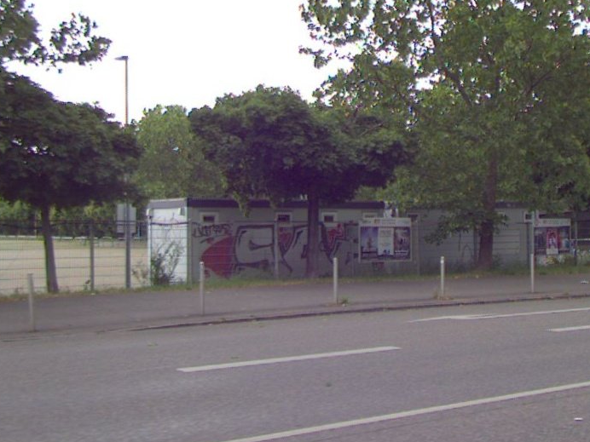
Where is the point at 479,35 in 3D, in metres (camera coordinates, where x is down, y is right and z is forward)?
(-4.65, 4.80, 21.86)

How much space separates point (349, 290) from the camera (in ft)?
55.5

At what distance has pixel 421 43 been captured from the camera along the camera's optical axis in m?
28.2

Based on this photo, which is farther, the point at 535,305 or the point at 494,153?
the point at 494,153

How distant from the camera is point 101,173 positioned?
18308 mm

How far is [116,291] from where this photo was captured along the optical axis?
16555 mm

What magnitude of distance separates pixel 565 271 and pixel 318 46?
31.3 ft

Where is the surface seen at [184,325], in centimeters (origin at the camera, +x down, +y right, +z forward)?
(151, -165, 1260)

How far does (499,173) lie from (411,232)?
404 cm

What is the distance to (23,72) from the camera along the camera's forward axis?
18.0m

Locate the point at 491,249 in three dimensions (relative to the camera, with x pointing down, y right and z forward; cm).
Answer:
(85, 627, 2682)

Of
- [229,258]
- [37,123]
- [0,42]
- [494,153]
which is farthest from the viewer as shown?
[494,153]

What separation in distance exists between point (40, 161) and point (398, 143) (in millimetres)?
8451

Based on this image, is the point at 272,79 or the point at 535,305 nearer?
the point at 535,305

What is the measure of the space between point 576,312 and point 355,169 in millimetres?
7960

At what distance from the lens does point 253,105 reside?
60.8 feet

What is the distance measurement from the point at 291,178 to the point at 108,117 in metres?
4.52

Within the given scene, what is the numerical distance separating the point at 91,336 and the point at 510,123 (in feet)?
42.7

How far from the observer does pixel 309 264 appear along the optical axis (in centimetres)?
2120

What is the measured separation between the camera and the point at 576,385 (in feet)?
24.0

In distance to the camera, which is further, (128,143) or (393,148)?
(393,148)

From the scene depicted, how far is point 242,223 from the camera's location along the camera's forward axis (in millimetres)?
21110

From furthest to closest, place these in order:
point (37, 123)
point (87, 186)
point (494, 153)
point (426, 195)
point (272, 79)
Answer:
point (494, 153), point (426, 195), point (272, 79), point (87, 186), point (37, 123)
